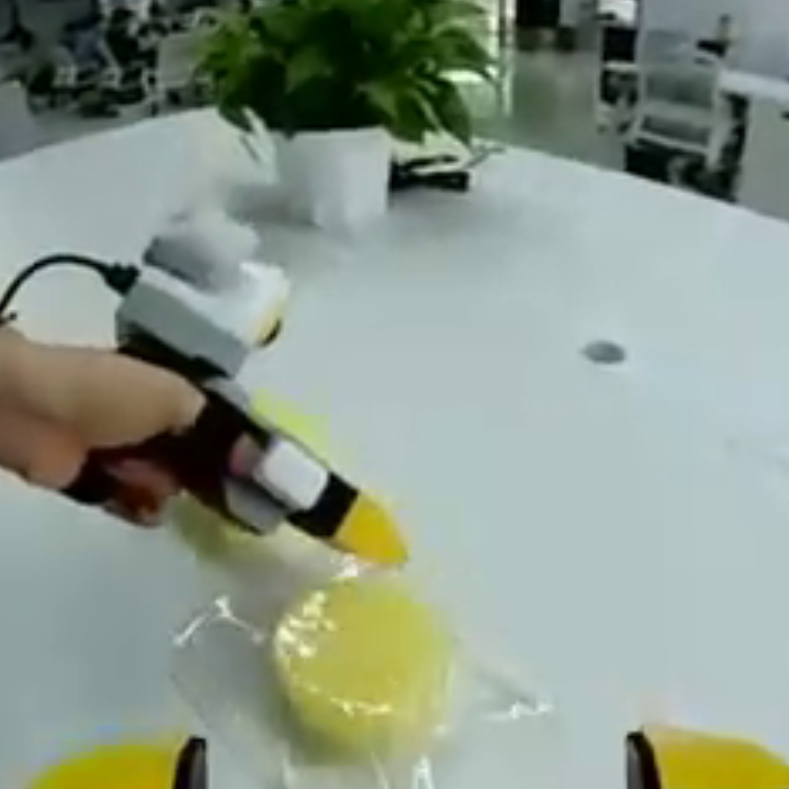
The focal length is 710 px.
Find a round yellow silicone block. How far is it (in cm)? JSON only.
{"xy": [362, 652], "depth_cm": 30.3}
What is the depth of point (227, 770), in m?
0.286
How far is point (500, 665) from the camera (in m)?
0.336
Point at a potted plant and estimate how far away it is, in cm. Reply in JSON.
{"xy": [338, 69], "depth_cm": 73.7}
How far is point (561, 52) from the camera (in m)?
5.000
